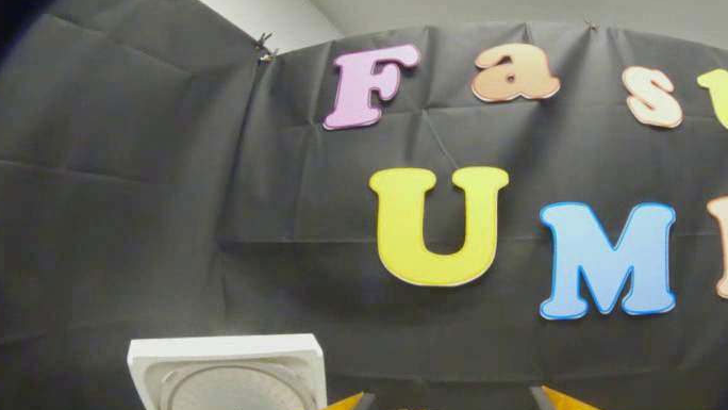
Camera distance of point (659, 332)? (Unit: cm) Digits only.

51.9

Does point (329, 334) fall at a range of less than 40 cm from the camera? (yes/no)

No

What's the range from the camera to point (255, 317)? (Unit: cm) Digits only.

94.1

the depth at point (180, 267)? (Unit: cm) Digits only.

87.2

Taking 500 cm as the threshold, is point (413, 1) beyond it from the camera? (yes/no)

No

